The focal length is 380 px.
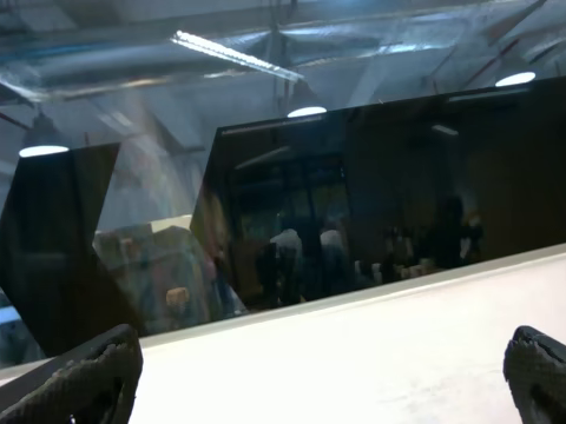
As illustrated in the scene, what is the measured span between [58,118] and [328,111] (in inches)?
23.81

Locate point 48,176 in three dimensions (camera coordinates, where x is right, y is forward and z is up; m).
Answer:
(-0.507, 0.881, 0.078)

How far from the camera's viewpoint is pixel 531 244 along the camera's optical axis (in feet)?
2.924

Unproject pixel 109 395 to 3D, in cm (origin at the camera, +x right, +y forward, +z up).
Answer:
(-4.0, 9.2, -4.2)

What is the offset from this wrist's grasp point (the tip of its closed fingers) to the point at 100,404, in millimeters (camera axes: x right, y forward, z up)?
(-49, -6, -9)

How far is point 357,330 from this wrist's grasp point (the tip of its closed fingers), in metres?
0.770

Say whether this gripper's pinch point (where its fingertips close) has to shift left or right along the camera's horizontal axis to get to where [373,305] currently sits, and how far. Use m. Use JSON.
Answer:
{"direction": "right", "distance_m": 0.190}

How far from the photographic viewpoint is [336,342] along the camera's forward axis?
812 mm

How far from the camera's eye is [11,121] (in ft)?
2.912

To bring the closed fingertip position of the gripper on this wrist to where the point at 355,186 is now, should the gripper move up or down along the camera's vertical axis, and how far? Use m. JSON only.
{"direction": "up", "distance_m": 0.094}

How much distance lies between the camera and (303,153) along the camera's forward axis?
899 millimetres

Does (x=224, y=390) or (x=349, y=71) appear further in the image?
(x=349, y=71)

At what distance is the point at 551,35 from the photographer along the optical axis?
3.156 ft

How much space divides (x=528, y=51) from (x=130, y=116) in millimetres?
1019

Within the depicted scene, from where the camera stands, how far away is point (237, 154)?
0.894 meters

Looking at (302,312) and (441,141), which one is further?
(441,141)

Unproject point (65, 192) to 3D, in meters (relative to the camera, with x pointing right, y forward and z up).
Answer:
(-0.472, 0.880, 0.042)

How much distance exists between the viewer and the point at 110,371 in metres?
0.092

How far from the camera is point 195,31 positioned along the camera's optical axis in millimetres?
920

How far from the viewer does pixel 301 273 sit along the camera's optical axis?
87.0 centimetres

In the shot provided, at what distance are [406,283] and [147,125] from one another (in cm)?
68.9

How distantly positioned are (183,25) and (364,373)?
35.17 inches

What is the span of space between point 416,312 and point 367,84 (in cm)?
55.4

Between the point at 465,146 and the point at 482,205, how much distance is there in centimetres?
15.3

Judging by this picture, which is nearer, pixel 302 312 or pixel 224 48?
pixel 302 312
